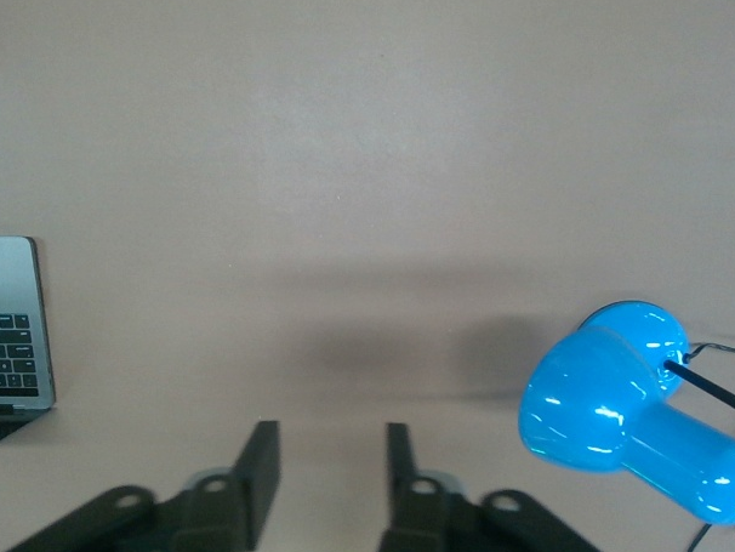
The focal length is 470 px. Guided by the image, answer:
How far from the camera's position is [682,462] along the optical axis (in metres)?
0.287

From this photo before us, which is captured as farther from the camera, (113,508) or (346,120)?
(346,120)

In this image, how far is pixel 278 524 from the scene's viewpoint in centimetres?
60.1

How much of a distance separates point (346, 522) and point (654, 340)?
17.30 inches

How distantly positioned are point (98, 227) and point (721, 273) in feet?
2.372

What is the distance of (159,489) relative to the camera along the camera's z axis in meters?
0.592

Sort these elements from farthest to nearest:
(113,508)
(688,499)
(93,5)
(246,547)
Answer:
1. (93,5)
2. (688,499)
3. (246,547)
4. (113,508)

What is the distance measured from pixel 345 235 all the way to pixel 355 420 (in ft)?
0.744

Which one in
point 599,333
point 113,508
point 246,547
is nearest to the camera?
point 113,508

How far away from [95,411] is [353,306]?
0.348 metres

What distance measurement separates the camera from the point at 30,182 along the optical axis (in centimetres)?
52.6

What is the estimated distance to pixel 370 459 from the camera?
23.03 inches

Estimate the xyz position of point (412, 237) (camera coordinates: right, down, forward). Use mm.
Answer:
(52, -44, 537)

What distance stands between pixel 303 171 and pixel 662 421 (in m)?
0.404

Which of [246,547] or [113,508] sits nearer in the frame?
[113,508]

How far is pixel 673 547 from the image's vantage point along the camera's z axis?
607 millimetres

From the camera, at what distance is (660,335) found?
0.543 metres

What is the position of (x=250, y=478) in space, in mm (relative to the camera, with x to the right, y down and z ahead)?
(-31, 53, 122)

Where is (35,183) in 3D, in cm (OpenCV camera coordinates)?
(-37.6, -10.4, 52.6)

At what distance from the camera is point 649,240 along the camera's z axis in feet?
1.763

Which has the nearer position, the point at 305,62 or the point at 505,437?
the point at 305,62

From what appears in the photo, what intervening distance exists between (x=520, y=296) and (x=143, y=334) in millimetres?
449

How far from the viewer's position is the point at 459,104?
1.677 feet
